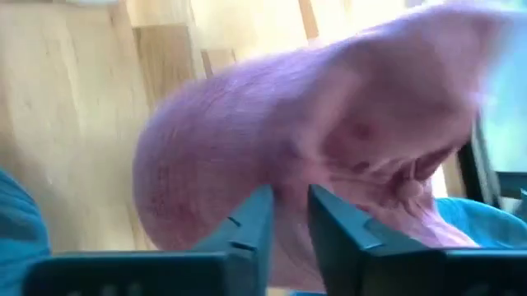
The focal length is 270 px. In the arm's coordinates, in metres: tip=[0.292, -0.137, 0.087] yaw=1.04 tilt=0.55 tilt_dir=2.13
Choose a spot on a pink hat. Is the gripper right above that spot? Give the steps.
Pink hat: at (313, 131)
Where the gripper would land: (293, 194)
Offset right in the image ~ 0.003 m
Offset up in the image ~ 0.024 m
Image right, in the arm's axes = (cos(yaw), sin(yaw)) = (cos(1.04), sin(1.04)) = (0.506, 0.862)
Image up, in the arm's axes = (-sin(yaw), cos(yaw)) = (-0.862, 0.506)
Move = offset right * image right + offset up * image up = 0.003 * (0.506, 0.862) + 0.024 * (-0.862, 0.506) = (-0.019, 0.015) m
New position = tip + move = (0.292, -0.137) + (-0.019, 0.015) = (0.273, -0.122) m
Length of the move = sqrt((-0.019)**2 + 0.015**2) = 0.024 m
Lined up (within 0.02 m)? 0.024 >= 0.02, so no
